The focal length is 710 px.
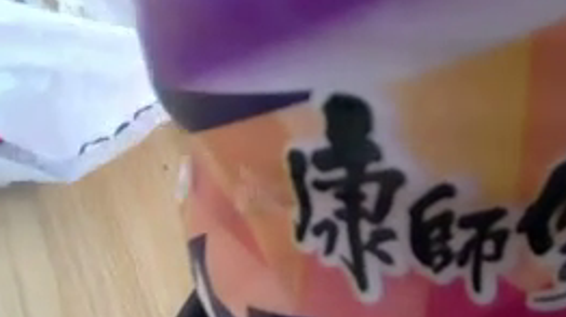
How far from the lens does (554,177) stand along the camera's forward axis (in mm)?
51

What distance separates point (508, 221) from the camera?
5.3cm

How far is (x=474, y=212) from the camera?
2.08 inches

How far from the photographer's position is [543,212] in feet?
0.17

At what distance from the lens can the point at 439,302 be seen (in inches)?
2.25
